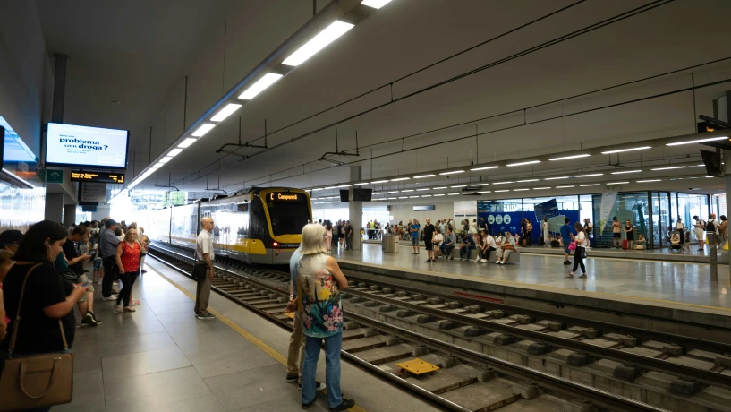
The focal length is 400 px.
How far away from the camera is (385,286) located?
11.5 m

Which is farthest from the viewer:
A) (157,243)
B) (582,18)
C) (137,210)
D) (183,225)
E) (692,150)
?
(137,210)

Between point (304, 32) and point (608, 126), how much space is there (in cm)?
1387

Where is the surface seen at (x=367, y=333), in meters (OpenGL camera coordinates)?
(0.03, -2.19, -6.91)

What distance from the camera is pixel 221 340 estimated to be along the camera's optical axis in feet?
19.4

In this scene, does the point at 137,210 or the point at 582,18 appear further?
the point at 137,210

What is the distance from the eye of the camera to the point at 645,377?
5.37m

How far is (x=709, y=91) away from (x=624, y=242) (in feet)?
48.5

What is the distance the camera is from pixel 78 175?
11137 millimetres

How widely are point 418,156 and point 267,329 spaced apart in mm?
15601

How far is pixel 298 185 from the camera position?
36523mm

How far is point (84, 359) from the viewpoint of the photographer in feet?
16.7

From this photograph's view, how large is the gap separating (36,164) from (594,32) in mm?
11068

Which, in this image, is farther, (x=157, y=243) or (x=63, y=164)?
(x=157, y=243)

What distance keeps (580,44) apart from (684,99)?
5812 millimetres

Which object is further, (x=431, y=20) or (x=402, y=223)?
(x=402, y=223)

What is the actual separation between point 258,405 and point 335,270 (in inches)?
59.3

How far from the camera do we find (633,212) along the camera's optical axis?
2434 cm

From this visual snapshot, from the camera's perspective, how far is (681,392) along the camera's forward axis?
4.92 meters

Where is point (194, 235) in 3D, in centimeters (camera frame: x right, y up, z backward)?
(-859, -147, -2034)

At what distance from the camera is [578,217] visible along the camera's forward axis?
25.8m

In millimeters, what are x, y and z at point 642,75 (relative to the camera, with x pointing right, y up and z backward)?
(6547, 3071, -9509)

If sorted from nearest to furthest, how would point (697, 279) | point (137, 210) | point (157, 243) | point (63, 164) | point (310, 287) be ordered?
point (310, 287) < point (63, 164) < point (697, 279) < point (157, 243) < point (137, 210)
